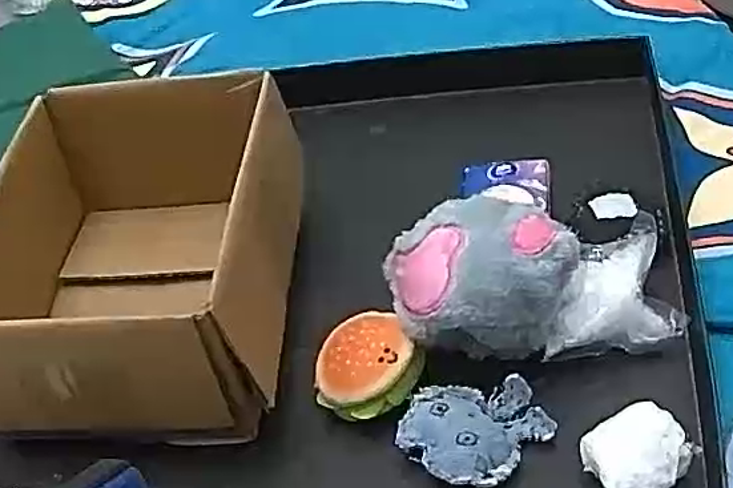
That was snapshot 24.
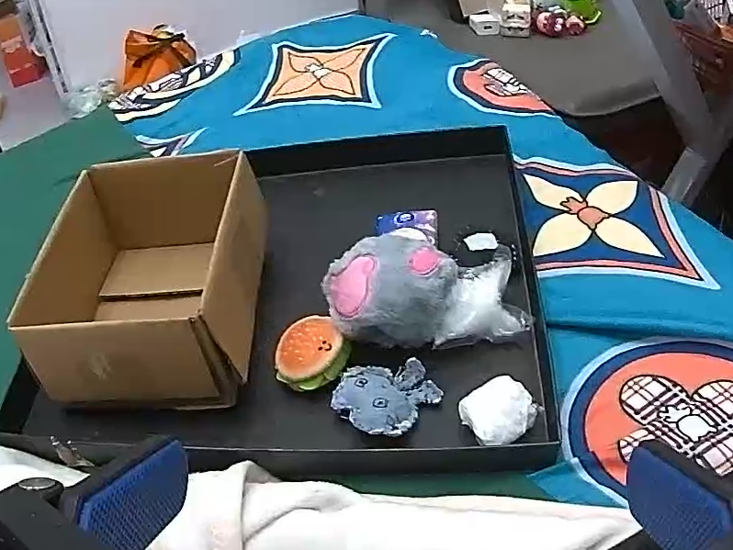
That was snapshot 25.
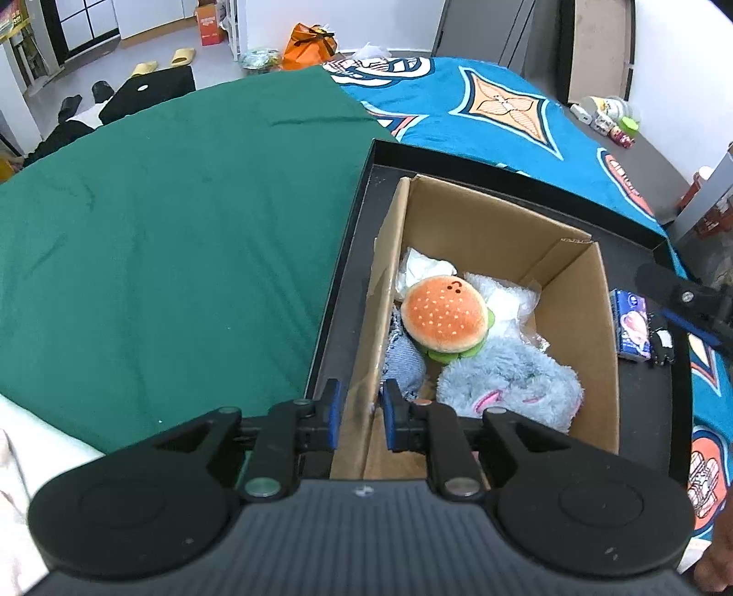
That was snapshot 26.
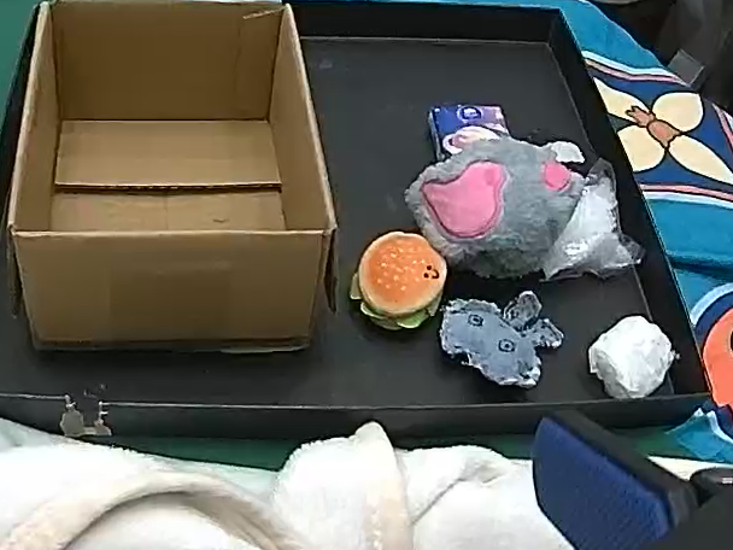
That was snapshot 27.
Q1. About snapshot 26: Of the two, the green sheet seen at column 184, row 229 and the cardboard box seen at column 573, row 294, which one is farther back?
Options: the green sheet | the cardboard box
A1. the green sheet

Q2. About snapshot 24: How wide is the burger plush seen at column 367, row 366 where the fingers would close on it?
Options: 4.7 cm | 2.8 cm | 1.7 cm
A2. 4.7 cm

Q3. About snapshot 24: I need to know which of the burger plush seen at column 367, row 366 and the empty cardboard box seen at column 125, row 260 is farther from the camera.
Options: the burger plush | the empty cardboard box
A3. the empty cardboard box

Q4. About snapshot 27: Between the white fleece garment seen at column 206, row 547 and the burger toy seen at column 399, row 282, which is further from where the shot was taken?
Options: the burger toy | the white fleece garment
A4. the burger toy

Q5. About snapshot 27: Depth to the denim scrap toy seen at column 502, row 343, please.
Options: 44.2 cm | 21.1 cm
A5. 44.2 cm

